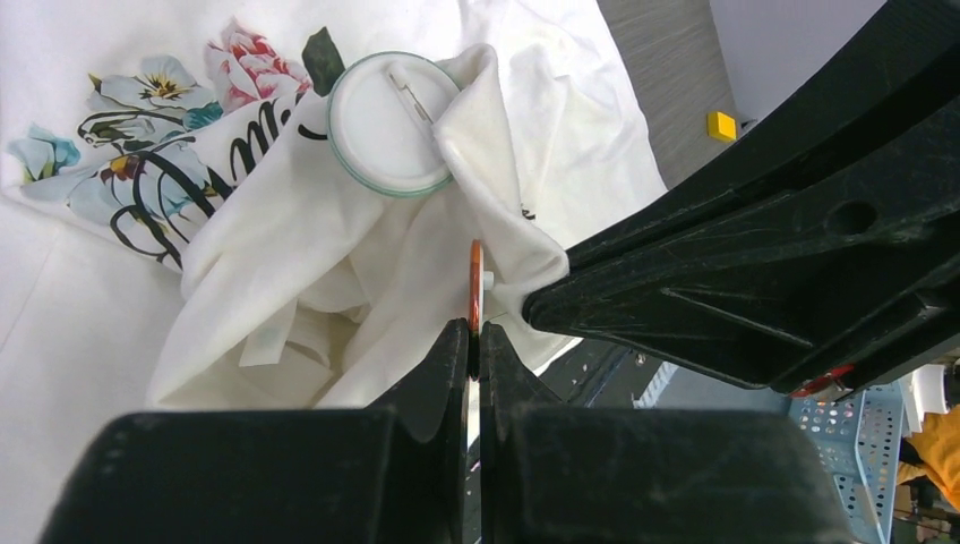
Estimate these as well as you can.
How long is the round white brooch please? Give it in millimetres. No need to be exact.
43 mm
Can the hand, opened 73 mm, get around the round white brooch?
yes
Which is the closer of the two, the thin orange-rimmed disc or the shirt?
the thin orange-rimmed disc
I'm wondering how far the shirt at pixel x=102, y=317 is from the round white brooch at pixel x=385, y=125. Give it in millimetres. No need to be exact.
138 mm
